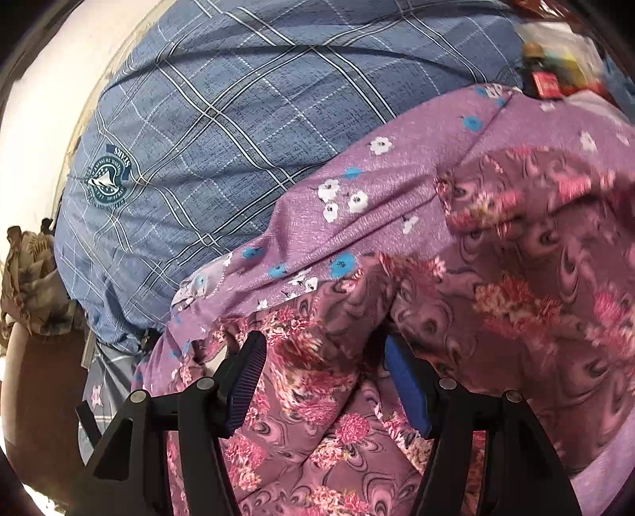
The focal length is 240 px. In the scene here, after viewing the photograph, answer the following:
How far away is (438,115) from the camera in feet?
0.62

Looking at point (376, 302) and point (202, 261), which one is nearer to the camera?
point (376, 302)

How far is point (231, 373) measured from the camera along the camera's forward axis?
8.2cm

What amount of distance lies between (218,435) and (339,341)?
8.0 centimetres

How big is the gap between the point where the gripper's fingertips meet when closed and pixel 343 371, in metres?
0.03

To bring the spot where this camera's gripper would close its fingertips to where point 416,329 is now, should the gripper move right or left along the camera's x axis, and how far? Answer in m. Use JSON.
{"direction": "right", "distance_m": 0.050}

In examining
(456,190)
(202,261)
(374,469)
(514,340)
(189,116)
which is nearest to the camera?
(514,340)

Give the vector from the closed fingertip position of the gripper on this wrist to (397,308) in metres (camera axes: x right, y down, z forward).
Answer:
(0.042, -0.015, 0.007)

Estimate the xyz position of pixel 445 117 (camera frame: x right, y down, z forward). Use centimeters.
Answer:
(12.4, -15.5, 18.5)

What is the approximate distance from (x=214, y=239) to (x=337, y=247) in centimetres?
21.3

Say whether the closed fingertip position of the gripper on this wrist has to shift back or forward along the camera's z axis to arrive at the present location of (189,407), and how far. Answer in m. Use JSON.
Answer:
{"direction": "back", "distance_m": 0.069}

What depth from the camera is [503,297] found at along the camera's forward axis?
0.371ft

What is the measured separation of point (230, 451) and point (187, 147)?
0.36 meters

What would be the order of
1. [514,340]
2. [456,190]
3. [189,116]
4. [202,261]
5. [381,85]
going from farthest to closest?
[202,261] > [189,116] > [381,85] > [456,190] > [514,340]

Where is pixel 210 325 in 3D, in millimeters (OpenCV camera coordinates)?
(-154, 74, 305)

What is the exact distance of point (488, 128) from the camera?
0.17m

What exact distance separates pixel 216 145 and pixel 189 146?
43 millimetres

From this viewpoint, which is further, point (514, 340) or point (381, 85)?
point (381, 85)

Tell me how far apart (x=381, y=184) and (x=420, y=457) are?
0.20 meters

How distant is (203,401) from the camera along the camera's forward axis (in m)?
0.06

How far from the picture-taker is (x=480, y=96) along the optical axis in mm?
176

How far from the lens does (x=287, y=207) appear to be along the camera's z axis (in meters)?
0.24

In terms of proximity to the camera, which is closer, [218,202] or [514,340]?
[514,340]

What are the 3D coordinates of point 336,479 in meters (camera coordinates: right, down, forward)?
(0.010, 0.142, 0.122)

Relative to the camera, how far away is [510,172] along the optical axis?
12.3cm

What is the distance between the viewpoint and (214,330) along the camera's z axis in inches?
11.41
